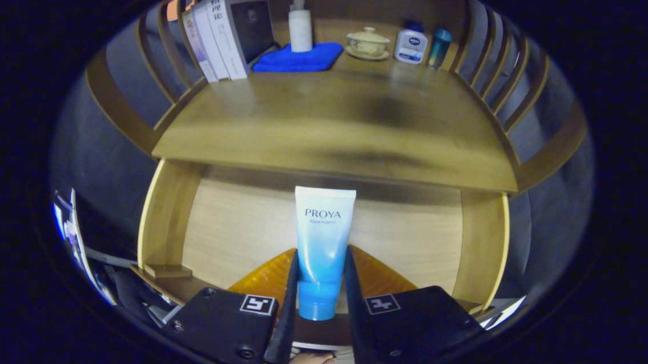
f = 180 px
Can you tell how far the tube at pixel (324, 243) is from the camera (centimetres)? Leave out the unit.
12.4
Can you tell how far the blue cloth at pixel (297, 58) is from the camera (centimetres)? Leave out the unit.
24.2
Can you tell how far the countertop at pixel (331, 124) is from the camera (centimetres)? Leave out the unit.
18.6
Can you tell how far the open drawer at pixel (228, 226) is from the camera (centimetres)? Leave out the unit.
25.9
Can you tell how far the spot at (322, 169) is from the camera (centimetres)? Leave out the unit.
16.2
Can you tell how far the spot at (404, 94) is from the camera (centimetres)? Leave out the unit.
21.4
